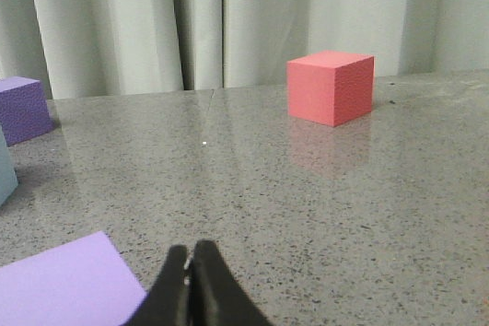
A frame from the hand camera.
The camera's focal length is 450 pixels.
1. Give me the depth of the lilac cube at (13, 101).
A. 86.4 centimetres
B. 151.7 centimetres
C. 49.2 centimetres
C
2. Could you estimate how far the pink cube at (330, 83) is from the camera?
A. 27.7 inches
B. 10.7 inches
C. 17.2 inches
C
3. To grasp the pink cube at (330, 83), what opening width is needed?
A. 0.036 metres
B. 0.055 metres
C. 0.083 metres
C
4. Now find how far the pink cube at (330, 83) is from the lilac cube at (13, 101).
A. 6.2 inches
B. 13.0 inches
B
